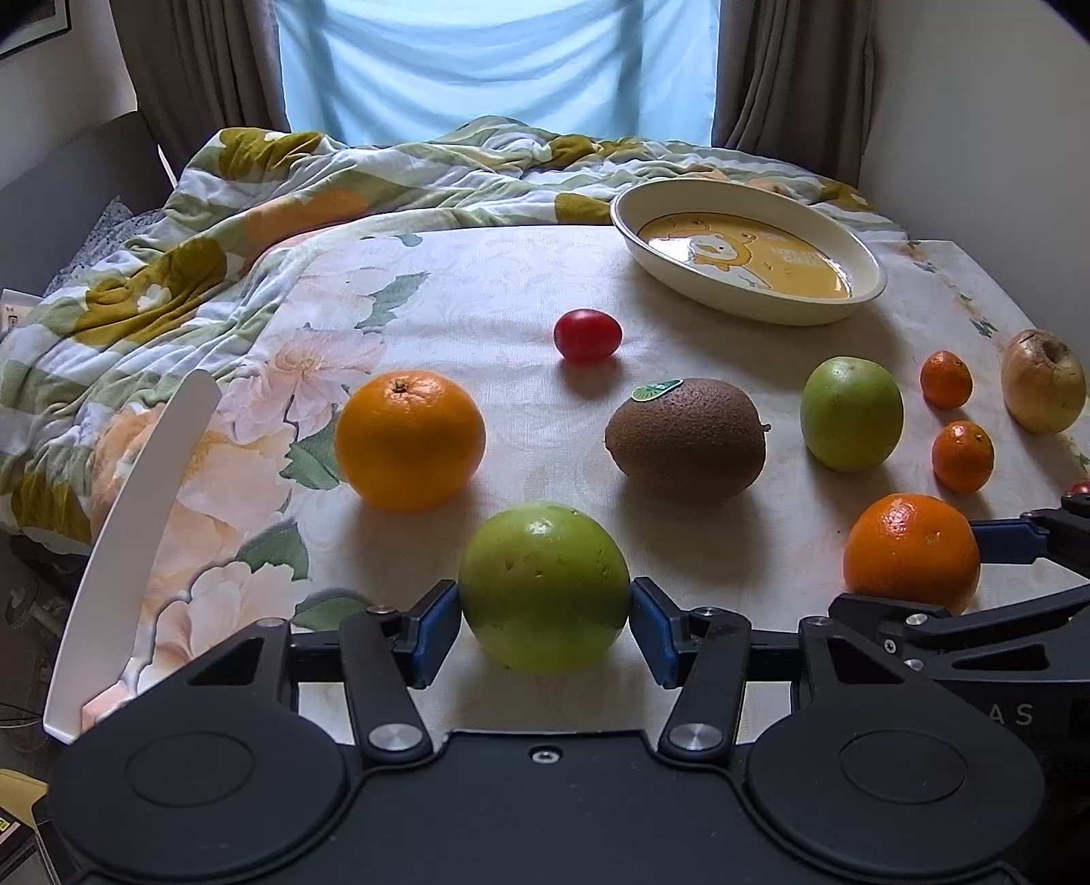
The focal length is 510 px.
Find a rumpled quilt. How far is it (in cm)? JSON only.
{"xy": [205, 224], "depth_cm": 74.6}
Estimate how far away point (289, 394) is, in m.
0.244
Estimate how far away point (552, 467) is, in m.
0.211
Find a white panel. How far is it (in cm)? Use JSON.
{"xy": [130, 517], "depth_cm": 16.1}
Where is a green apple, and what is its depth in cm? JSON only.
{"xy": [543, 585], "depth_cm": 12.5}
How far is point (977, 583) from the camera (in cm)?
13.3
